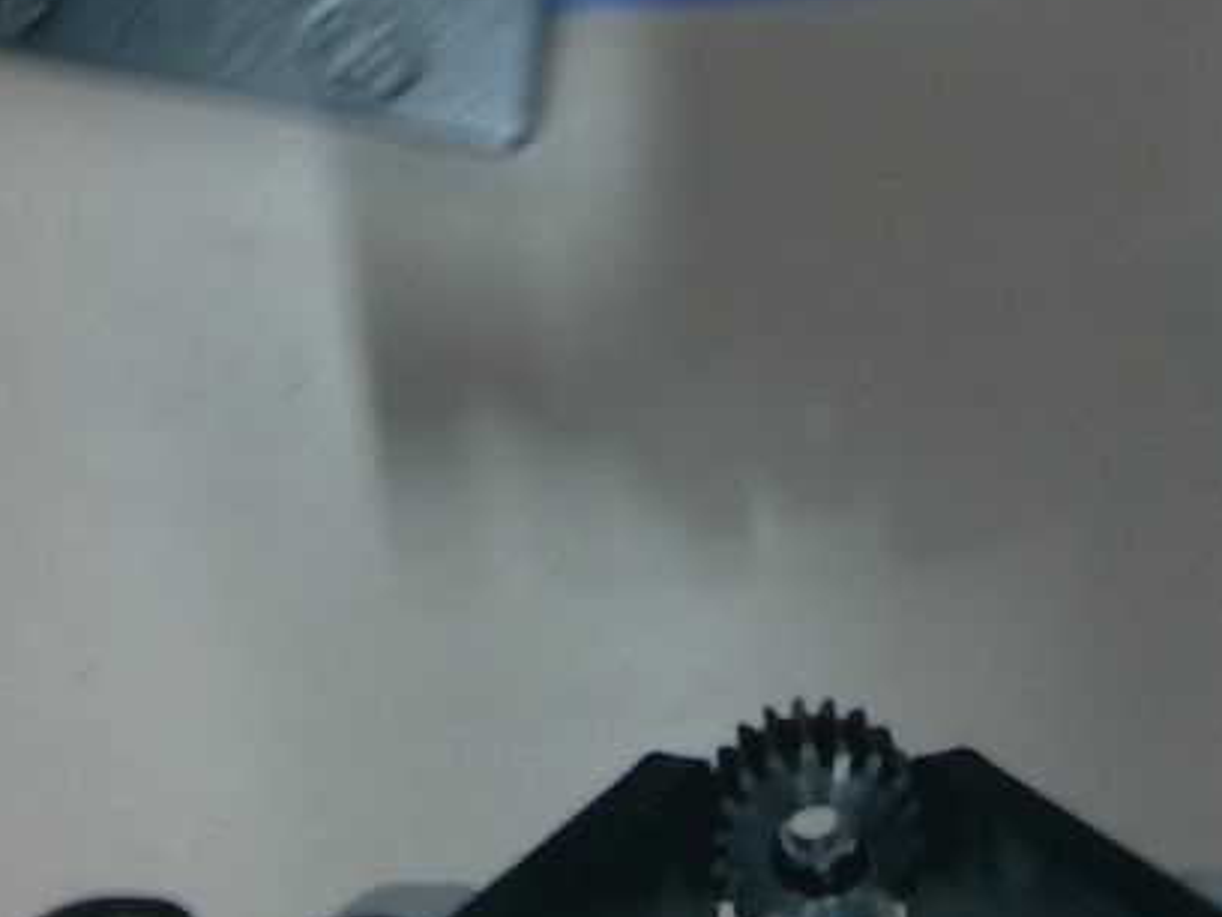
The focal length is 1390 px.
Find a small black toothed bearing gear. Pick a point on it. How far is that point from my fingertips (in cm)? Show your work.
Where the fingertips would meet: at (801, 791), depth ≈ 16.0 cm
Small black toothed bearing gear: at (816, 858), depth ≈ 12.8 cm
Forward = object depth − fingertip depth = 12.8 − 16.0 = -3.2 cm
Right of the fingertips ≈ -0.1 cm
Down from the fingertips ≈ -0.5 cm
Distance = √(forward² + right² + down²) = √((-3.2)² + (-0.1)² + (-0.5)²) = 3.2 cm
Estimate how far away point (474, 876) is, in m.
0.21
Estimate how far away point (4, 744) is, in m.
0.20
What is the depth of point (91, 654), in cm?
20.1
